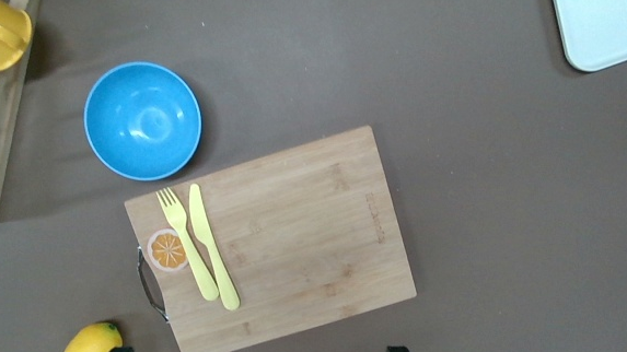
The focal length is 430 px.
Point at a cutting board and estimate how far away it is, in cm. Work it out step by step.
Position in the image: (295, 235)
Opposite edges: (158, 279), (393, 211)
Apparent span = √((393 − 158)² + (279 − 211)²) = 245 px
Actual span ≈ 31.8 cm
Depth = focal length × actual span ÷ apparent span = 430 × 31.8 ÷ 245 = 55.8 cm
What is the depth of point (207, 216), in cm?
54.3
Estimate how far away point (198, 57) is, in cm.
52.7
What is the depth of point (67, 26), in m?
0.52
